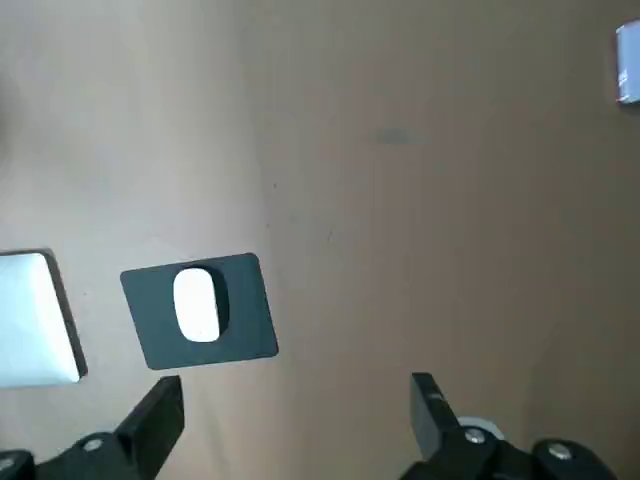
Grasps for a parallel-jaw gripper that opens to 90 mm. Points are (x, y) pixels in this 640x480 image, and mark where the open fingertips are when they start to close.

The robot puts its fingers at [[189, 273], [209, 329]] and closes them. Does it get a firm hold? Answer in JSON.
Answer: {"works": false, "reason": "too_narrow"}

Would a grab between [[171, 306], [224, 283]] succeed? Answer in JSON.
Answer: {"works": true}

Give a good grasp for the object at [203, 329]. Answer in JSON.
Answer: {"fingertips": [[172, 306], [227, 300]]}

